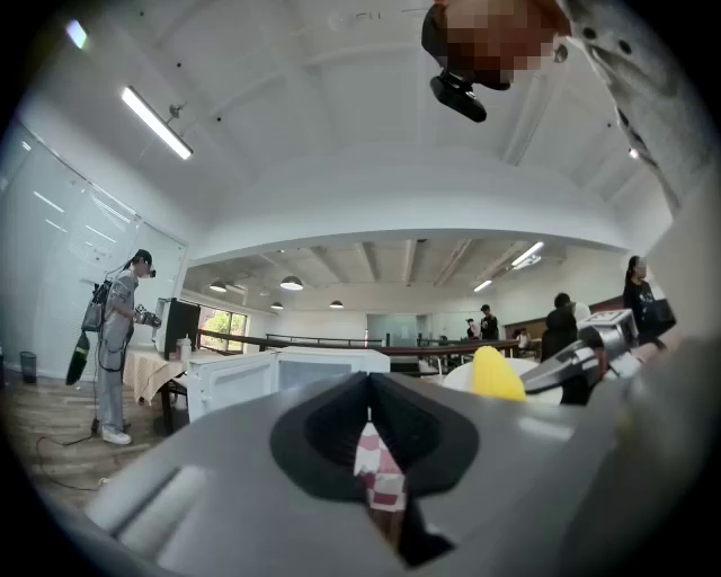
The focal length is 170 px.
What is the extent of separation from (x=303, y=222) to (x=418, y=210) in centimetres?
130.7

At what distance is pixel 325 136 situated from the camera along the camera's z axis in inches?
72.89

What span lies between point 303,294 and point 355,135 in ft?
14.288

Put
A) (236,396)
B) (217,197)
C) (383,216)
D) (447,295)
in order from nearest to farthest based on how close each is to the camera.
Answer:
(236,396)
(383,216)
(217,197)
(447,295)

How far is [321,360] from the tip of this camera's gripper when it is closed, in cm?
55.6

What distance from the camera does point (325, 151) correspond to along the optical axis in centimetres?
204.8

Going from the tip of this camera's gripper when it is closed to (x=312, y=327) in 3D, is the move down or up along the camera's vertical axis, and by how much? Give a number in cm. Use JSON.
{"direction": "down", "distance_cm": 107.2}

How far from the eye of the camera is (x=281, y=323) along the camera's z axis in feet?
16.156

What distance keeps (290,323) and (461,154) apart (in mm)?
5531

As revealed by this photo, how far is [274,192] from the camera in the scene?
2112 mm

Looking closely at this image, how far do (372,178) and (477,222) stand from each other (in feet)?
4.237

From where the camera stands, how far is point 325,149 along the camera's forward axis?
2.019 meters

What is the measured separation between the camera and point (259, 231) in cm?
199.4

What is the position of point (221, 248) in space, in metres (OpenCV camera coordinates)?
(-2.154, -0.621, 2.106)

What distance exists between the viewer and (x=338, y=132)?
178.3cm

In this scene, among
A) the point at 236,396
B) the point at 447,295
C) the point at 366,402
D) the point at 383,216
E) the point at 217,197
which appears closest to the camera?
the point at 366,402

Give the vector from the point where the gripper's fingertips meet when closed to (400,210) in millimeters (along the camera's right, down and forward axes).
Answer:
(388, -892, 1568)

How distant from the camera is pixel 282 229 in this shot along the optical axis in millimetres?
1916

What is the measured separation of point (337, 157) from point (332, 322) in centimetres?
398.7

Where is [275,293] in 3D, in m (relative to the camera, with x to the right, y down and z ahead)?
(-2.830, 0.141, 5.125)

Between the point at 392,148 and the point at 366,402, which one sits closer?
the point at 366,402

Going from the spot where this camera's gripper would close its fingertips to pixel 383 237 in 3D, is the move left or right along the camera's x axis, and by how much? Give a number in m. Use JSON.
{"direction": "right", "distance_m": 0.212}

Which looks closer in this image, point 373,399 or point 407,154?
point 373,399

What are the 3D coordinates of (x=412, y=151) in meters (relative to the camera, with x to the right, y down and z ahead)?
(0.652, -1.806, 1.816)

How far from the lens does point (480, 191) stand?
1.566m

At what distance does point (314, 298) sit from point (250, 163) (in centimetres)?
381.1

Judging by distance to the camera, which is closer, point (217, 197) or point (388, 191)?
point (388, 191)
